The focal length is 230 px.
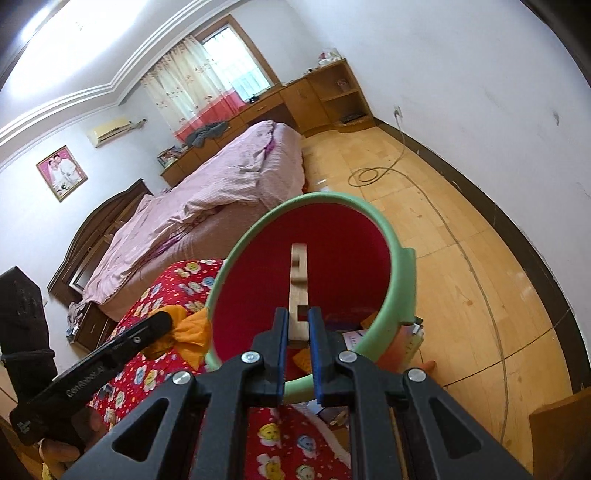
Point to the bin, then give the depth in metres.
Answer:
(403, 281), 0.167 metres

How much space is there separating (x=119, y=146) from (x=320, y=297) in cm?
376.5

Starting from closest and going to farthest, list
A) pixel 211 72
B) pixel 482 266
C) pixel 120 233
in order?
pixel 482 266, pixel 120 233, pixel 211 72

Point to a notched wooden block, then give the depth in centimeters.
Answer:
(297, 273), 13.9 centimeters

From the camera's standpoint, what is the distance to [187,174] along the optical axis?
3.13m

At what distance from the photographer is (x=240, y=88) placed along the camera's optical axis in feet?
8.72

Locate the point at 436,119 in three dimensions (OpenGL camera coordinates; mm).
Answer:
(675, 664, -792)

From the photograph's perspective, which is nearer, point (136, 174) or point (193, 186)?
point (193, 186)

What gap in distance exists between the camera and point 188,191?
4.771ft

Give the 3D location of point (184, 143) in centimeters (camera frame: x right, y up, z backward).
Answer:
(-181.0, 183.8, -302.4)

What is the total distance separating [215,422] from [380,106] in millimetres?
2081

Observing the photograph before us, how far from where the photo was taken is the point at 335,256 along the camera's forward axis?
33.3 cm

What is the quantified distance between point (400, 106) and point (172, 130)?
3.38 metres

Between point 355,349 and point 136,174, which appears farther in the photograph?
point 136,174

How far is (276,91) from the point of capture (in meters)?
2.34

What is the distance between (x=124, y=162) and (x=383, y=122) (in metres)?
3.40

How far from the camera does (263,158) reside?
1.07 meters

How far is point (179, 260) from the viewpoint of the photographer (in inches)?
39.44

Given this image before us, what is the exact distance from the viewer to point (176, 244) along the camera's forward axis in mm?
982
